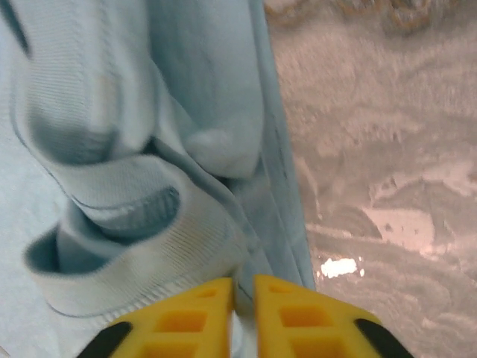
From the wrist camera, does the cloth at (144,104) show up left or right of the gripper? Should be left.
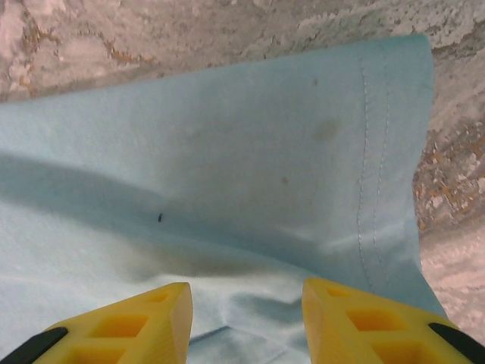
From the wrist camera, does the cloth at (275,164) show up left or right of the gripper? Should be right.
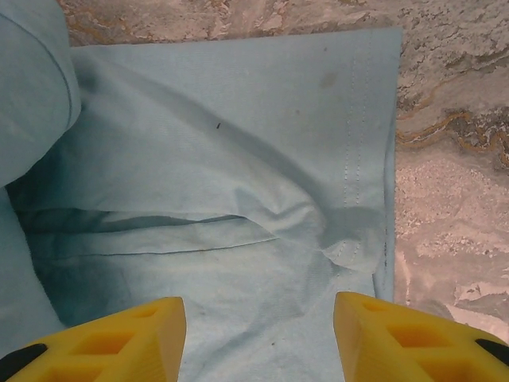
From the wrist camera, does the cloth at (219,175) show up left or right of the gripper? Should be left.
